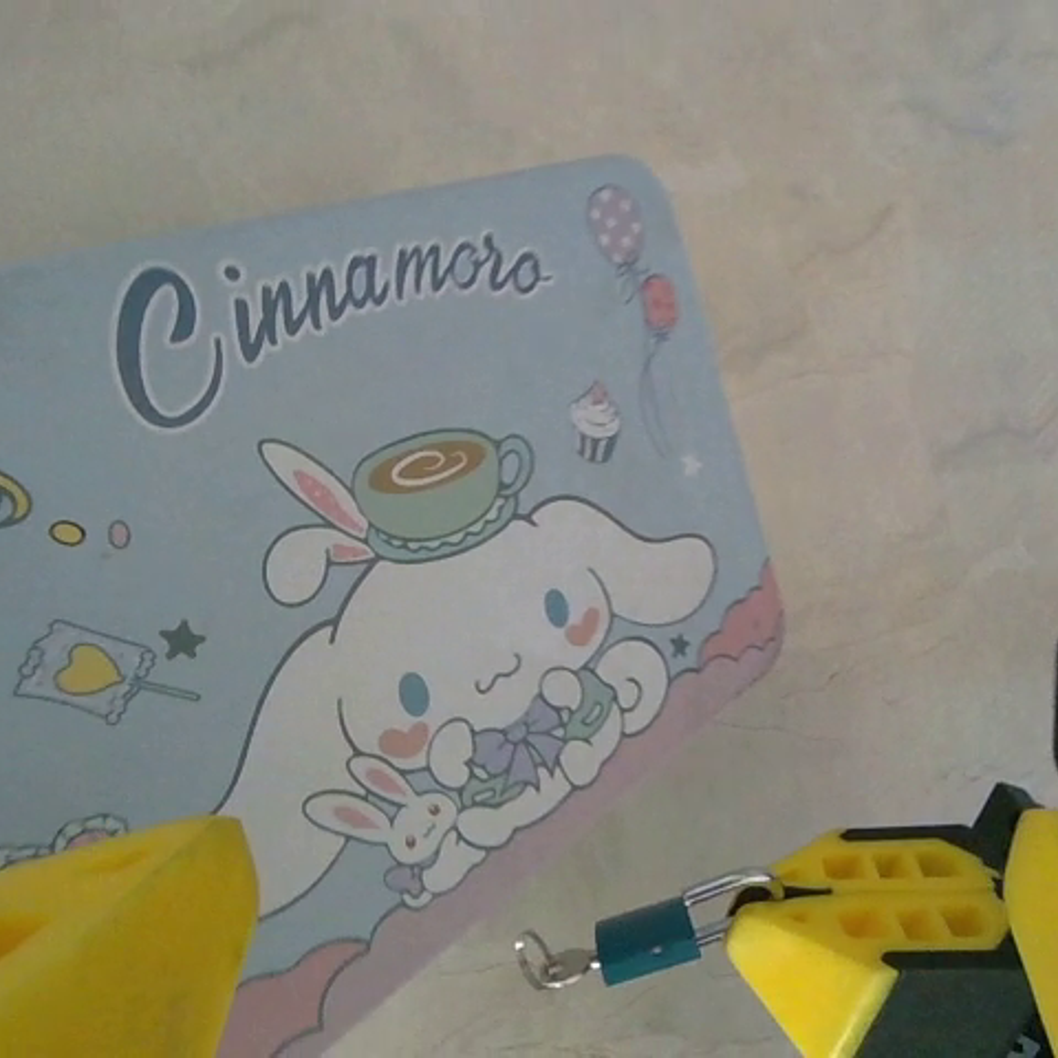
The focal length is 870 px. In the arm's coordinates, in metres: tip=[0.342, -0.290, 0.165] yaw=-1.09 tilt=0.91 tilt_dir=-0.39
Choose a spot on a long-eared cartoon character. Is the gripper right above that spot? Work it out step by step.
Long-eared cartoon character: at (459, 640)
Where the gripper would land: (332, 770)
Gap right in the picture ≈ 0.024 m
Gap up in the picture ≈ 0.020 m
Picture right, in the arm's axes = (cos(yaw), sin(yaw)) = (cos(-1.09), sin(-1.09)) = (0.462, -0.887)
Picture up, in the arm's axes = (-sin(yaw), cos(yaw)) = (0.887, 0.462)
Move = gap right × picture right + gap up × picture up = 0.024 × (0.462, -0.887) + 0.020 × (0.887, 0.462) = (0.029, -0.012) m
New position = tip + move = (0.342, -0.290) + (0.029, -0.012) = (0.371, -0.302) m
Length of the move = √(0.029² + (-0.012)²) = 0.031 m
Lined up (within 0.02 m)? 0.031 ≥ 0.02, so no
